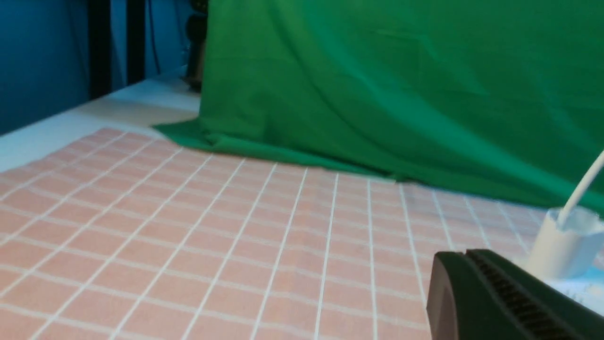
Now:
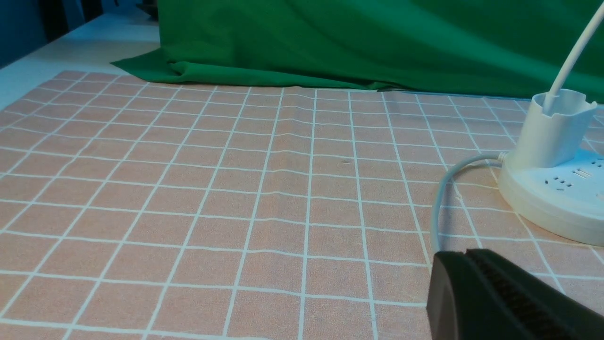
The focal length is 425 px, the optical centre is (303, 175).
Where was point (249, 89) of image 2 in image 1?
[274, 165]
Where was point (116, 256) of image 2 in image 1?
[133, 313]
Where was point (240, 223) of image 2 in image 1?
[256, 296]
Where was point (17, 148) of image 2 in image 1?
[53, 195]
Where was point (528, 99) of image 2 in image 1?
[541, 209]
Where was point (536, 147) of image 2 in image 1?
[549, 259]
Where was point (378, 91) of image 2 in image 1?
[397, 183]
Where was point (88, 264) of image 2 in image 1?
[105, 318]
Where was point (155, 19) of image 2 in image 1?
[197, 92]
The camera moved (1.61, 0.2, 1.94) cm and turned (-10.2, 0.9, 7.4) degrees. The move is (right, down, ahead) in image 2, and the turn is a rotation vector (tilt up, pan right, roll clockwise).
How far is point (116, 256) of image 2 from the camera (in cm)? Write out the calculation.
Same point in image 1: (133, 313)
Lens distortion: small
With the camera's turn undone = (133, 313) rotated by (10.2, -0.9, -7.4) degrees = (147, 254)
Disparity in x = 147 - 116 = 31 px
Pixels from centre = 147 - 303 = -156 px
Depth = (focal length * move right - pixels from centre * move ahead) / disparity = (425 * 1.61 - (-156) * 1.94) / 31 = (684.25 - (-302.64)) / 31 = 986.89 / 31 = 31.8 cm
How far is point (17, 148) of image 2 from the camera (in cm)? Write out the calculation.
Same point in image 1: (53, 195)
Lens distortion: small
With the camera's turn undone = (53, 195) rotated by (10.2, -0.9, -7.4) degrees = (44, 152)
Disparity in x = 44 - 17 = 27 px
Pixels from centre = 44 - 303 = -259 px
Depth = (focal length * move right - pixels from centre * move ahead) / disparity = (425 * 1.61 - (-259) * 1.94) / 27 = (684.25 - (-502.46)) / 27 = 1186.71 / 27 = 44.0 cm
